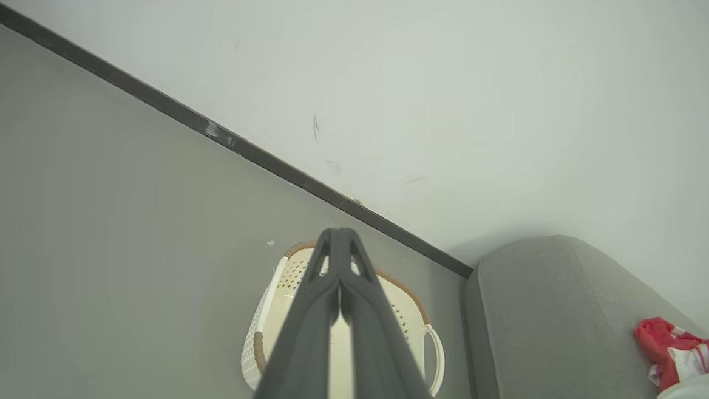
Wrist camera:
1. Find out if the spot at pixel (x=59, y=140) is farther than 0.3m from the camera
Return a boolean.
True
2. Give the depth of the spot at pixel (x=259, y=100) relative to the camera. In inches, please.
23.3in from the camera.
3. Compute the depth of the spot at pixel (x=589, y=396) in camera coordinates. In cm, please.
It's about 44.6cm away.
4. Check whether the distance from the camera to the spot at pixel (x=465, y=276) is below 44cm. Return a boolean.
False
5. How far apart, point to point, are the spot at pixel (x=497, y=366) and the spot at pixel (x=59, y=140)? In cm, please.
Straight line: 91.7cm.
